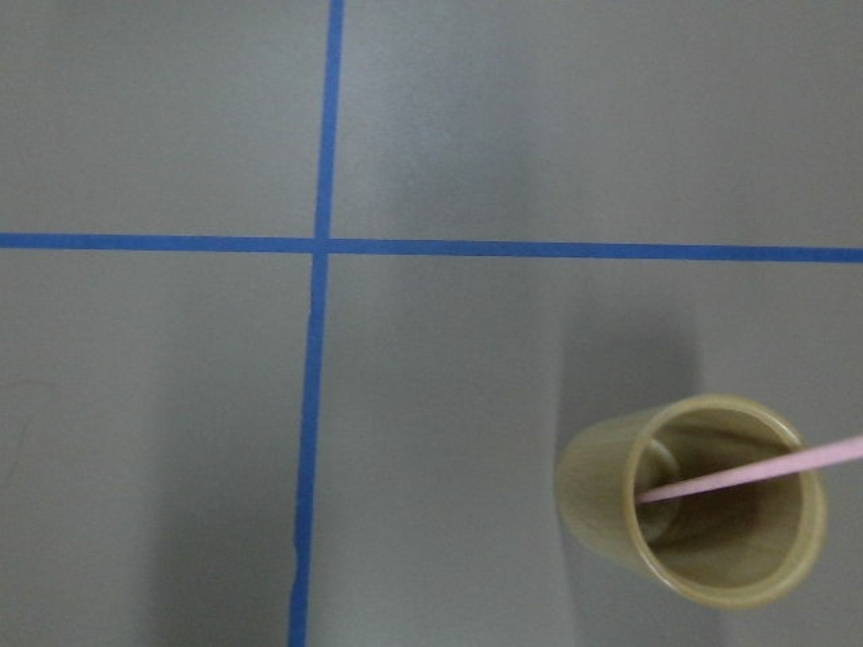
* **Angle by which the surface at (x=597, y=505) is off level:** 90°
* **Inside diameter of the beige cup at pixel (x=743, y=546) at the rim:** 2.9 in
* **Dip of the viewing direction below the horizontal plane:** 78°
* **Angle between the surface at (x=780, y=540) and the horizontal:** 89°
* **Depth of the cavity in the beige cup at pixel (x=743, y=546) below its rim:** 4.8 in
